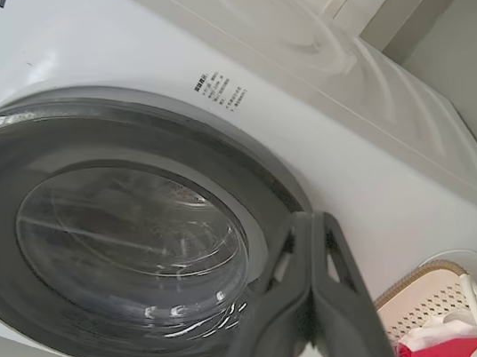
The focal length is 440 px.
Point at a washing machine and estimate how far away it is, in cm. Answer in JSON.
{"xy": [105, 103], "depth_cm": 41.4}
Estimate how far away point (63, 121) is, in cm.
41.6
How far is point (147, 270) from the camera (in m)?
0.66
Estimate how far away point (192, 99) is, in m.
0.45
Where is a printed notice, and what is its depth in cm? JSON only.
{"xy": [215, 87], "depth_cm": 44.3}
